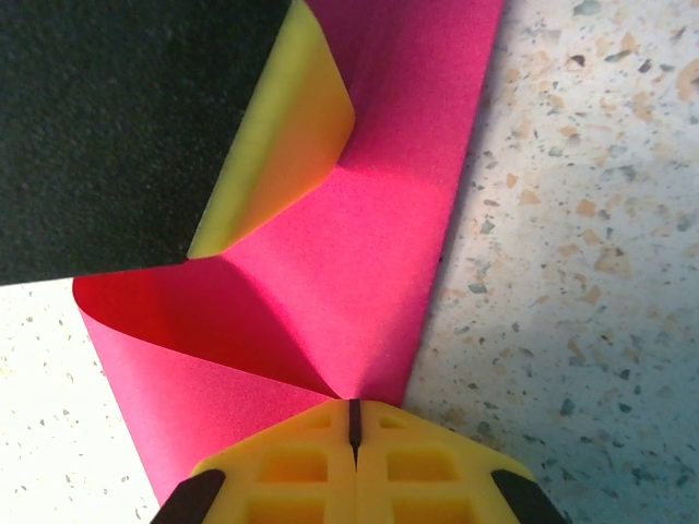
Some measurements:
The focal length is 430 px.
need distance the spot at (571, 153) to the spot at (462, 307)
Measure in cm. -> 3.3
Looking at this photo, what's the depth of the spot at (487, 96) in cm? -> 7.8
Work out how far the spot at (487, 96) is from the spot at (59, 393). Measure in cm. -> 17.0
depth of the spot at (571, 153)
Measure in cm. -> 7.3
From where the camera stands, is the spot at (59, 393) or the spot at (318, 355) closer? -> spot at (318, 355)
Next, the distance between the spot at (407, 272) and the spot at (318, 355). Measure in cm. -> 2.9
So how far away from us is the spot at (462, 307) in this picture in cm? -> 8.4
